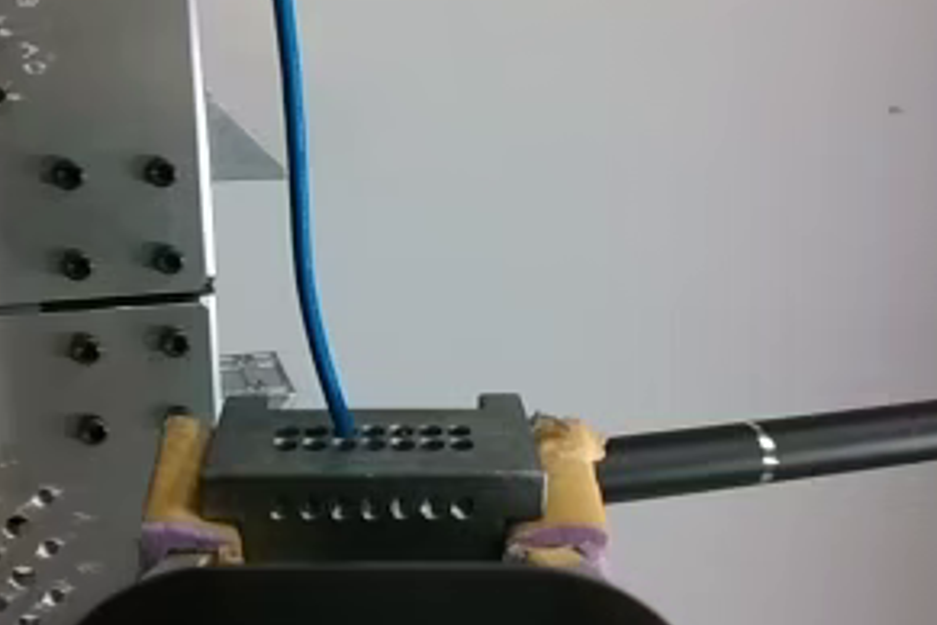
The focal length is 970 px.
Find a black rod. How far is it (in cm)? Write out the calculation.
Position in the image: (838, 436)
Opposite edges: (818, 413), (826, 474)
Apparent size = sqrt((826 - 818)^2 + (474 - 413)^2) = 62 px
Actual size: about 2.9 cm
Distance = focal length * actual size / apparent size = 970 * 2.9 / 62 = 45.4 cm
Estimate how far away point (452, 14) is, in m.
0.438
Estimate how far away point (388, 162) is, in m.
0.447
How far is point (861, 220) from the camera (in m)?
0.517
